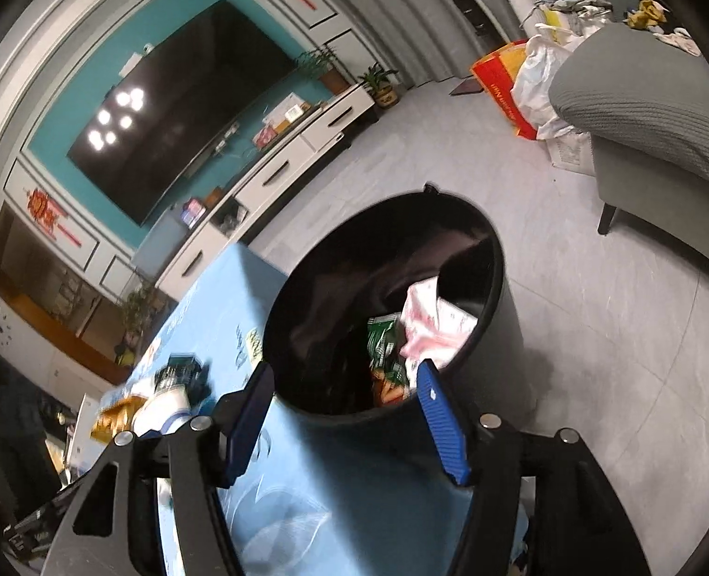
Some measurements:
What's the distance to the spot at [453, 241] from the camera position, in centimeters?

25.3 cm or so.

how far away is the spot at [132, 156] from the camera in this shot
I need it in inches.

Looks like 54.9 in.

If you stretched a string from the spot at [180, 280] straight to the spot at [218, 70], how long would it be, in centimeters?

My estimate is 152.8 cm.

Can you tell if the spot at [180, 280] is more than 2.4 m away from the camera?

no

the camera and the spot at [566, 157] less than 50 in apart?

yes

